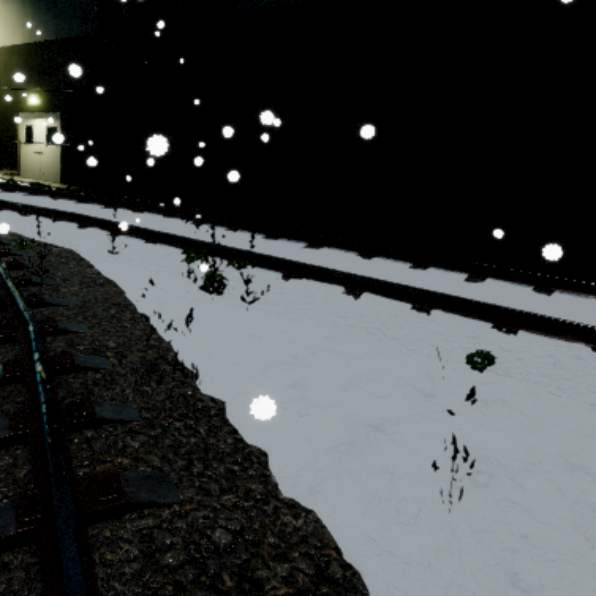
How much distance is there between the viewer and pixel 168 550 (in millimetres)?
2266

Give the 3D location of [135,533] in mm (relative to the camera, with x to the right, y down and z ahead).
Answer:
(-703, 981, 2331)

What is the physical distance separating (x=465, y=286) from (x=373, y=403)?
11.9 feet

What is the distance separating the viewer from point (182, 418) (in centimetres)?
335

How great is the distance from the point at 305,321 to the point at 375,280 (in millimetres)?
1134

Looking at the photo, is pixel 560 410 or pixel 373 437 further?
pixel 560 410

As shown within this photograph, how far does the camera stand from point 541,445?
3526 mm

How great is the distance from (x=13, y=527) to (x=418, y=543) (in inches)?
69.9

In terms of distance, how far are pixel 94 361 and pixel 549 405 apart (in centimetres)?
342

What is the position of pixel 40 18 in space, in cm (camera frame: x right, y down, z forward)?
(-912, -985, 1614)

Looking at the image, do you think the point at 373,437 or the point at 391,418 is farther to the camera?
the point at 391,418

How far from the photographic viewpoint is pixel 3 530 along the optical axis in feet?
7.22

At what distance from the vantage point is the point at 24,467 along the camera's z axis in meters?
2.68

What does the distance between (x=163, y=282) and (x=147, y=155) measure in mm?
9161

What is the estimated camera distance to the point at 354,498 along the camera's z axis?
112 inches

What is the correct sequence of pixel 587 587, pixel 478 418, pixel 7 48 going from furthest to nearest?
pixel 7 48, pixel 478 418, pixel 587 587

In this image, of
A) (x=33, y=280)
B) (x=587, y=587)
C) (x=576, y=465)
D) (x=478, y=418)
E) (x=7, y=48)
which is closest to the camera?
(x=587, y=587)

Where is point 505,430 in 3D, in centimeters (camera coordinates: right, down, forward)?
(138, 86, 366)

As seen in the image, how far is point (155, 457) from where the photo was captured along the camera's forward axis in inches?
113

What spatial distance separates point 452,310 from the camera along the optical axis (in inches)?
221

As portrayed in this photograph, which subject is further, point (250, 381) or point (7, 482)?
point (250, 381)

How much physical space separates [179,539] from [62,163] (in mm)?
17430

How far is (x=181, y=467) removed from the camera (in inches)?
112
